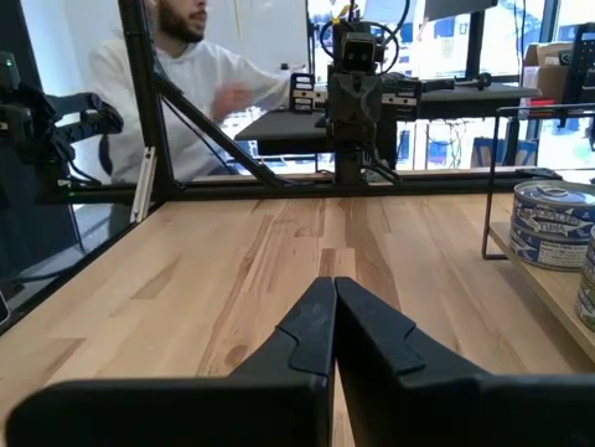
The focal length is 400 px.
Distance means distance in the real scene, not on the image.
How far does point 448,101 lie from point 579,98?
4.846ft

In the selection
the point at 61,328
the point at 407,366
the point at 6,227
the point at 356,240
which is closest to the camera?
the point at 407,366

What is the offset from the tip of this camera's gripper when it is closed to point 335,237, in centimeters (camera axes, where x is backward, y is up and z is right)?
(-47.2, -0.2, 4.3)

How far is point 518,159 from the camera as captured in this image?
2.72 meters

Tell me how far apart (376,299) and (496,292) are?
1.284ft

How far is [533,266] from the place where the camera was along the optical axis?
0.38 m

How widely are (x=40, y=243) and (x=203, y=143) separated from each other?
2091mm

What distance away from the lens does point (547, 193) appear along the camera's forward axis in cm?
38.7

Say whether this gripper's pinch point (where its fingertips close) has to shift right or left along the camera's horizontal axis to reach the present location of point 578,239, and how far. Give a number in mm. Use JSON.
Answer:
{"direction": "right", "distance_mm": 237}

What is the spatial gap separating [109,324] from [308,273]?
223 millimetres

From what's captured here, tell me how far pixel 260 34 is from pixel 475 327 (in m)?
3.23

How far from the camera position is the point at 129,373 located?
0.34m

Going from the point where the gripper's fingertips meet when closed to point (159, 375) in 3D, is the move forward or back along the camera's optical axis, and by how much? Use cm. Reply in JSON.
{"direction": "forward", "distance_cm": 22.9}

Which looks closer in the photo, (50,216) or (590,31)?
(590,31)

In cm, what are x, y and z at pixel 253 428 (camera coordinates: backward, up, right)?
(-3.6, -1.8, -0.4)

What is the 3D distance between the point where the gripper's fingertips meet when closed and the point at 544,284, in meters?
0.32

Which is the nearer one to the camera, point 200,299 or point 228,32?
point 200,299

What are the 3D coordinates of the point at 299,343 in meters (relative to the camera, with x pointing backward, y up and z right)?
(-0.069, -0.020, 0.000)

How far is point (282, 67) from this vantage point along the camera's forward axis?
323.4cm

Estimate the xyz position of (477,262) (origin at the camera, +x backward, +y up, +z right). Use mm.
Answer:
(-488, -48, 220)

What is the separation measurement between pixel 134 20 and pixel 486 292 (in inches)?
26.64

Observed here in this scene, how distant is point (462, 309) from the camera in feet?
1.31

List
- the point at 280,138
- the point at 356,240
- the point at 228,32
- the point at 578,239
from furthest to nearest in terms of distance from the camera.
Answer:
the point at 228,32 → the point at 280,138 → the point at 356,240 → the point at 578,239

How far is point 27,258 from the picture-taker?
2352mm

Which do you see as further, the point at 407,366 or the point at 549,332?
the point at 549,332

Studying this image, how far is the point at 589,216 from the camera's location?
343mm

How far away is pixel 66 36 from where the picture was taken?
3.02 meters
